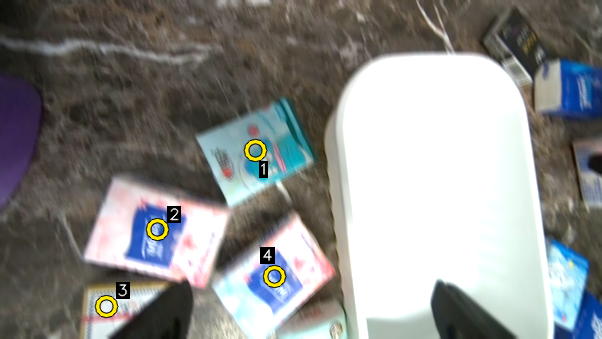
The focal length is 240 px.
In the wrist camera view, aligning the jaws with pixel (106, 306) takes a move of 13.5 cm to the left and 5.8 cm down.
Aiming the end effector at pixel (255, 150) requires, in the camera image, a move up.
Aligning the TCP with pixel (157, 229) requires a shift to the left.
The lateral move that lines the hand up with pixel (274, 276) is 3.0 cm to the left.
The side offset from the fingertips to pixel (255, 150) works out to 4.4 cm to the left.
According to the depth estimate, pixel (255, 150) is 17.0 cm from the camera.
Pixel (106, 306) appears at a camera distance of 15.1 cm.
